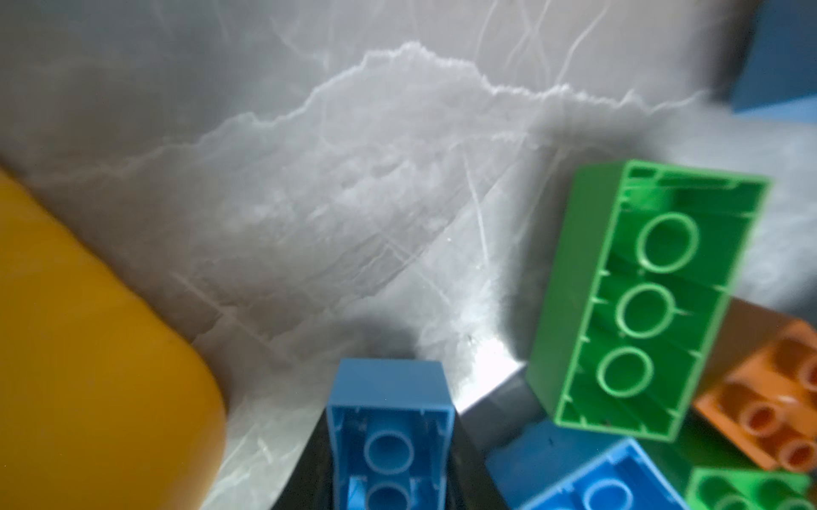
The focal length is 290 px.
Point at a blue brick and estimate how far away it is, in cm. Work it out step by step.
Location: (367, 418)
Endpoints: (330, 434), (451, 434)
Size in the image = 451 - 330 = 121 px
Physical size: about 3.0 cm
Depth = focal length * physical size / size in the image = 290 * 3.0 / 121 = 7.2 cm
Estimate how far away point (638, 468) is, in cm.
8.2
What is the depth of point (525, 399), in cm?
10.0
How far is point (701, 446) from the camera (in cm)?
9.0
